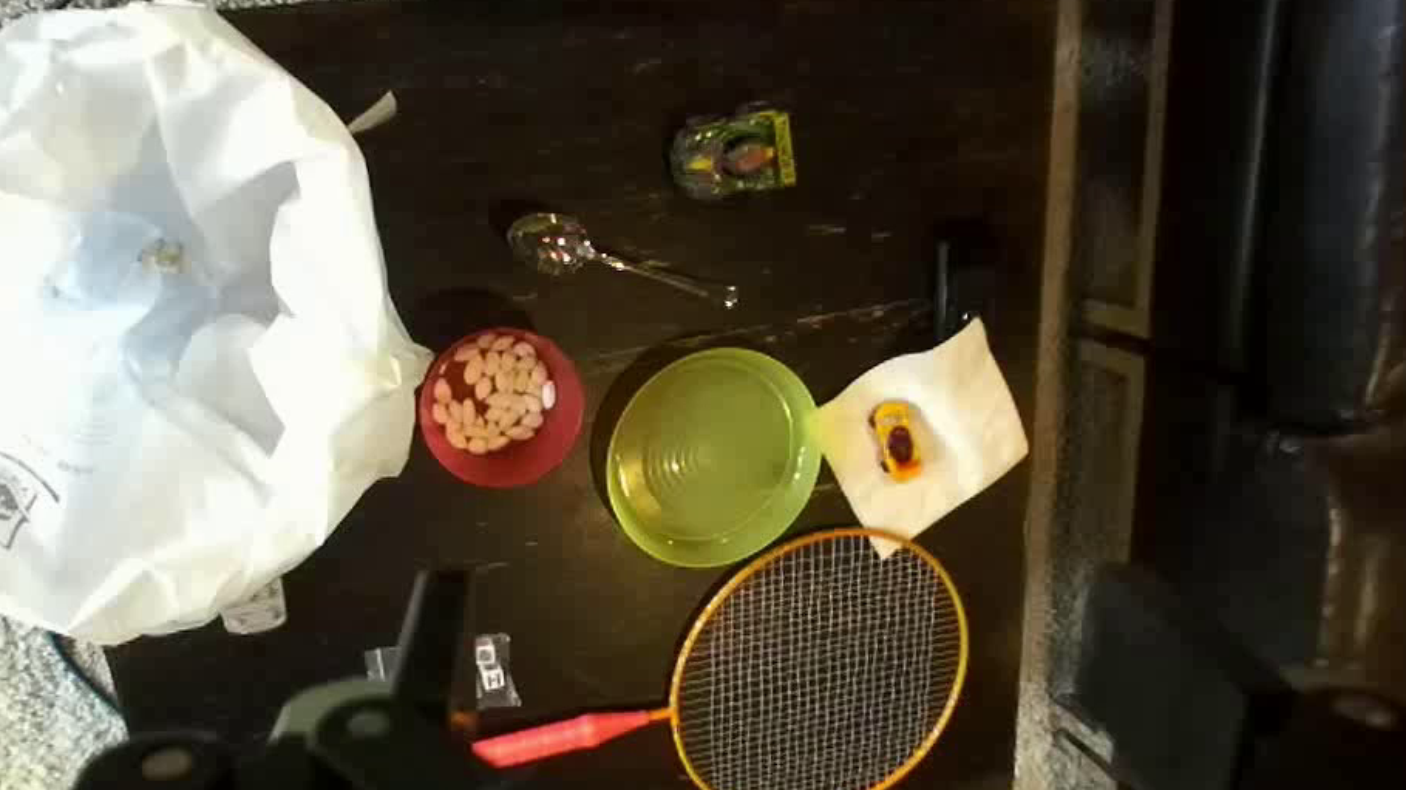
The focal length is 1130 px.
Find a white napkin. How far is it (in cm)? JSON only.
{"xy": [964, 393], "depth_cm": 95.5}
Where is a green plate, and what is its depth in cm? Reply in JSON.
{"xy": [713, 455], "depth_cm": 92.0}
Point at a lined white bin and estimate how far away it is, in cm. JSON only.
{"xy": [146, 334], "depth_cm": 58.2}
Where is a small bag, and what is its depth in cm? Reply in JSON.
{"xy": [496, 670], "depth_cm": 94.0}
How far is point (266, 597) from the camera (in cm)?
87.0
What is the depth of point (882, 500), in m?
0.973
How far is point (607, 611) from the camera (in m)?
0.948
